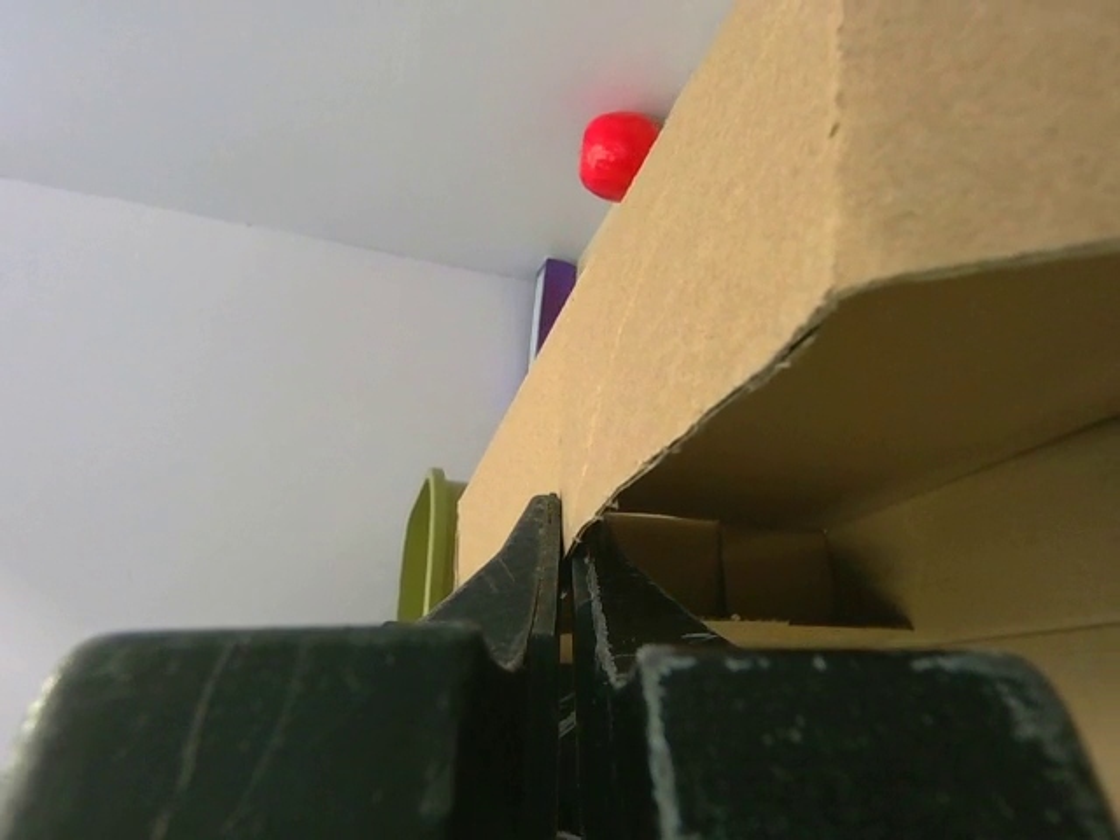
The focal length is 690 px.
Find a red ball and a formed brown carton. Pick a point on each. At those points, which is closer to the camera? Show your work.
Red ball: pixel (620, 139), depth ≈ 58.2 cm
Formed brown carton: pixel (903, 147), depth ≈ 6.6 cm
Compare the depths: 6.6 < 58.2
Closer to the camera: formed brown carton
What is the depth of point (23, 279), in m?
0.716
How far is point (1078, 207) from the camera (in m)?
0.064
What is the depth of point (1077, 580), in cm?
20.6
